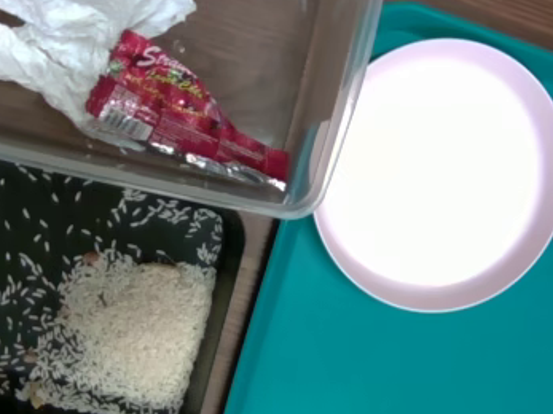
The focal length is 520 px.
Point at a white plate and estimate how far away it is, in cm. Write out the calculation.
Position in the image: (440, 212)
Opposite edges: (405, 307), (497, 51)
Size in pixels = √((497 − 405)² + (307 − 51)²) = 272 px
Real size ≈ 18.5 cm
Distance = focal length × real size ÷ size in pixels = 520 × 18.5 ÷ 272 = 35.4 cm
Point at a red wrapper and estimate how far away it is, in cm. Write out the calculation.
Position in the image: (153, 104)
Opposite edges: (108, 74), (287, 164)
Size in pixels = √((287 − 108)² + (164 − 74)²) = 200 px
Real size ≈ 12.3 cm
Distance = focal length × real size ÷ size in pixels = 520 × 12.3 ÷ 200 = 32.0 cm
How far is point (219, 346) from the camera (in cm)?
37.6
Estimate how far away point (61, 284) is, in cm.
35.7
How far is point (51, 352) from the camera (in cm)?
36.5
